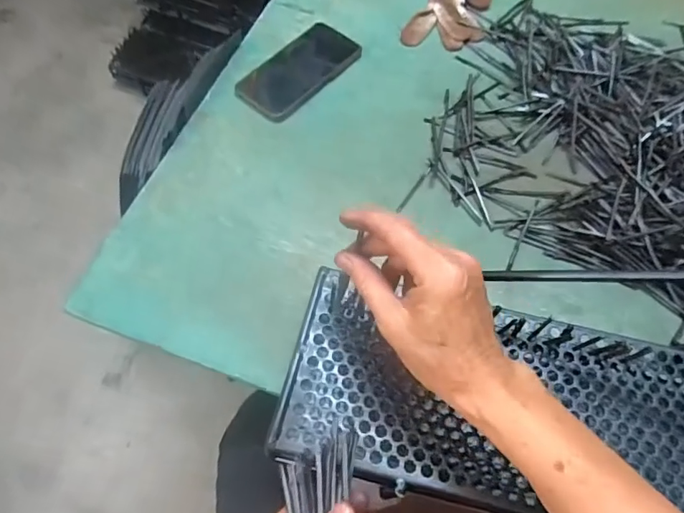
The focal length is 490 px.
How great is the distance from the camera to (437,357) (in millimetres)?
274

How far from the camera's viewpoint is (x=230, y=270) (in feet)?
1.61

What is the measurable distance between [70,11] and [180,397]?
1.20m

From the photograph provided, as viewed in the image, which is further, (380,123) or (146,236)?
(380,123)

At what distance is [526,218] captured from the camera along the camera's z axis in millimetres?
521

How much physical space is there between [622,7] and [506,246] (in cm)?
46.7

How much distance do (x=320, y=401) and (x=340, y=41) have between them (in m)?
0.48

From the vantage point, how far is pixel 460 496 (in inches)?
12.74

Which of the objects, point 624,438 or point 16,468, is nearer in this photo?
point 624,438

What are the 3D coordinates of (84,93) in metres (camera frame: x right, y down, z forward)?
(-0.745, -0.472, 1.411)

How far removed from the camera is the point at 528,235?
0.51m

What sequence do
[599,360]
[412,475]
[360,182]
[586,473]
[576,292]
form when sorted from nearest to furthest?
[586,473] < [412,475] < [599,360] < [576,292] < [360,182]

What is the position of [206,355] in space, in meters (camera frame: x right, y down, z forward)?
(-0.123, 0.090, 0.441)

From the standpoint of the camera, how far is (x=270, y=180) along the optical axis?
1.778 ft

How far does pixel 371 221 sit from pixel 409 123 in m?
0.33

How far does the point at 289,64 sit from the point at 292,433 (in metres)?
0.46

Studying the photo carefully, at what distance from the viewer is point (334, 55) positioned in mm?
624

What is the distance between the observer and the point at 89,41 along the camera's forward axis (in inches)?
57.05

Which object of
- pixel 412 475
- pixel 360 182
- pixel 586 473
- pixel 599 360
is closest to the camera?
pixel 586 473

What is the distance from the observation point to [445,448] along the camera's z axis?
33.5 cm

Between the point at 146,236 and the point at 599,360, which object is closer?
the point at 599,360

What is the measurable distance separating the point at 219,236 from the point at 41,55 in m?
1.32

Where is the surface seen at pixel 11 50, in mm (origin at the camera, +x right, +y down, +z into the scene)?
(-965, -601, 1423)
